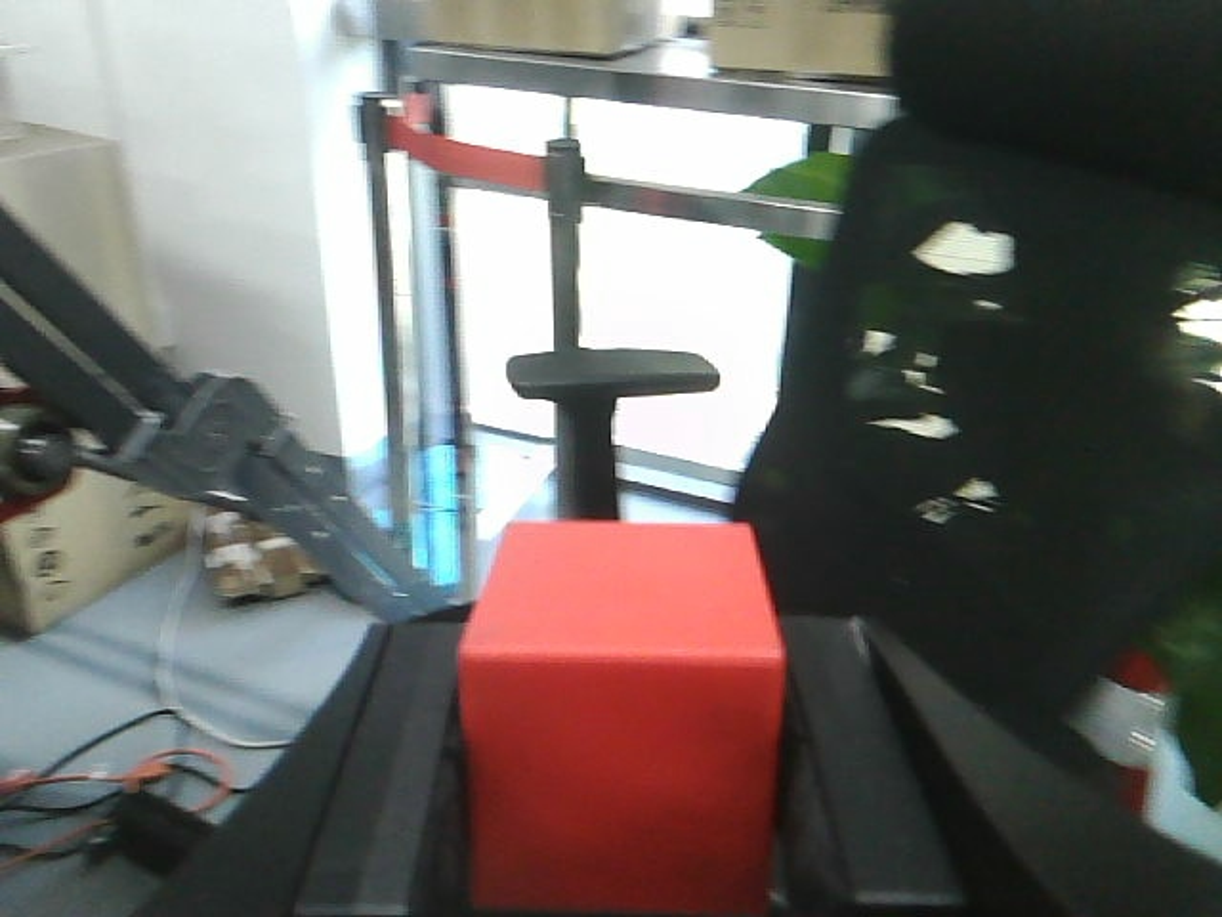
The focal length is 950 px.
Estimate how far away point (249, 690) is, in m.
1.559
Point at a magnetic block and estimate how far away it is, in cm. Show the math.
Position in the image: (619, 719)
Edge pixels: (459, 713), (782, 721)
Size in pixels = √((782 - 459)² + (721 - 713)²) = 323 px
Real size ≈ 3.0 cm
Distance from the camera = focal length · real size / size in pixels = 950 · 3.0 / 323 = 8.8 cm
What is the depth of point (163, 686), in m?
1.561
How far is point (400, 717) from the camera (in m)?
0.088
